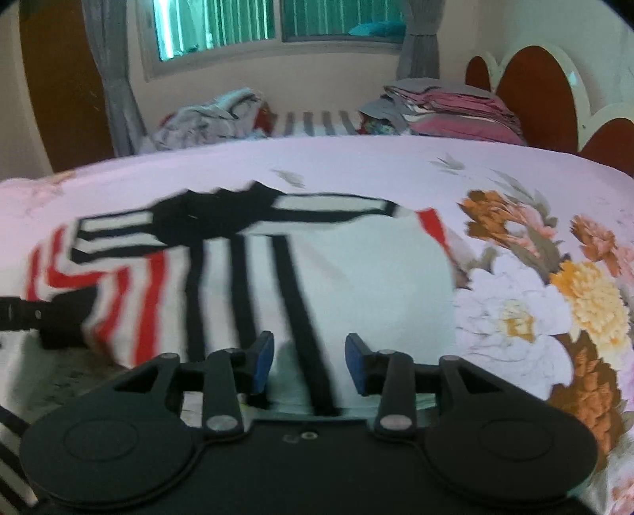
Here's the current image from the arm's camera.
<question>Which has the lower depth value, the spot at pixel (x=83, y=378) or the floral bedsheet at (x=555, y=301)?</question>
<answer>That's the spot at pixel (x=83, y=378).</answer>
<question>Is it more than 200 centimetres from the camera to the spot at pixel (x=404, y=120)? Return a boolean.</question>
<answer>false</answer>
